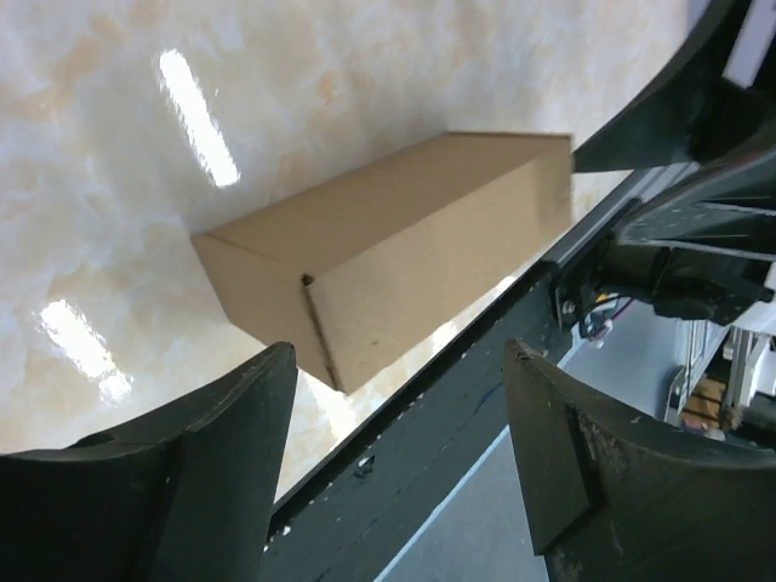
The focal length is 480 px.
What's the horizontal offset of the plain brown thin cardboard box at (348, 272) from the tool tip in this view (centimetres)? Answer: left by 1.8 cm
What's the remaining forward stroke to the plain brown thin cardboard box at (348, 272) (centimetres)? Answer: about 3.6 cm
